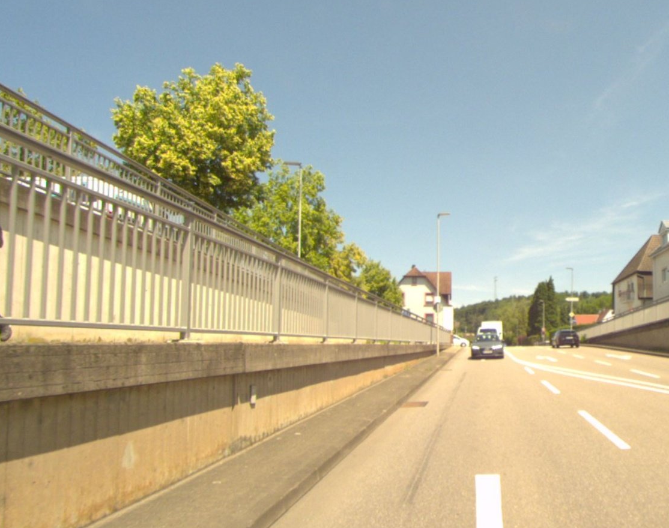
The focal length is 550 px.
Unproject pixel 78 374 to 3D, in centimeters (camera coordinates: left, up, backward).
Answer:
(165, -79, -424)

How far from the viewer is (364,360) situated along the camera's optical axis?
1268 centimetres

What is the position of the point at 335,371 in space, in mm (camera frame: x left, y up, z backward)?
(-94, -2081, -10698)

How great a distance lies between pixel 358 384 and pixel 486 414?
3389 millimetres

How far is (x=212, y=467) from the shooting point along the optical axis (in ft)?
20.0

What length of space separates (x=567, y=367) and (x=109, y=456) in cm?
1965

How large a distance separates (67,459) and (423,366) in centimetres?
1900

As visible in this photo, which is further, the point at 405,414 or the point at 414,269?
the point at 414,269

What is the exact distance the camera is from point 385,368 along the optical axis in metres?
15.8

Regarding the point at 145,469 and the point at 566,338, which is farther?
the point at 566,338

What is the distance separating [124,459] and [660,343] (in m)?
28.9

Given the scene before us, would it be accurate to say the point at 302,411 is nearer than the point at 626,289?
Yes

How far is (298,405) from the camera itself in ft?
28.2

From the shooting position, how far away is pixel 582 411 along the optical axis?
31.0 ft

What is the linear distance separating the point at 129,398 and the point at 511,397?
9777 mm

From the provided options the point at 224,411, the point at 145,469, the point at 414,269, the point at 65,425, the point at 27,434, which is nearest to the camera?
the point at 27,434

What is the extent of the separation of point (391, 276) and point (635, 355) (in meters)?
32.2

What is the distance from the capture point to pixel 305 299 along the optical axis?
9.48 m

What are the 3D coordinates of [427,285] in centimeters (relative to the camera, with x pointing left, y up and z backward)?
(-1283, -278, -7334)

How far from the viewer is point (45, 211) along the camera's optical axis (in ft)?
14.3

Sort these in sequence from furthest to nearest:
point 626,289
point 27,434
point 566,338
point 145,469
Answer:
point 626,289 → point 566,338 → point 145,469 → point 27,434

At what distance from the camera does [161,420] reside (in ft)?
17.4

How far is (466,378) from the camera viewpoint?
17.5 metres
